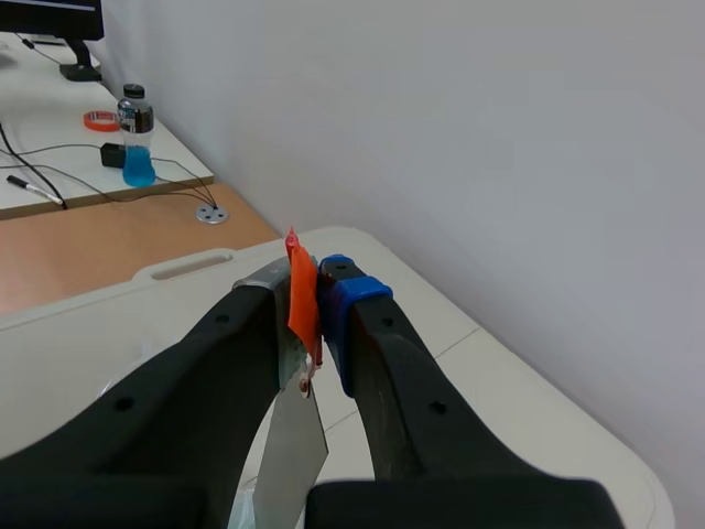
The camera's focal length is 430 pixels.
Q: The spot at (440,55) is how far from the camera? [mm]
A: 587 mm
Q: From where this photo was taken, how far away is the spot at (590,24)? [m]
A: 0.455 m
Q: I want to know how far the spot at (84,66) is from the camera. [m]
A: 1.346 m
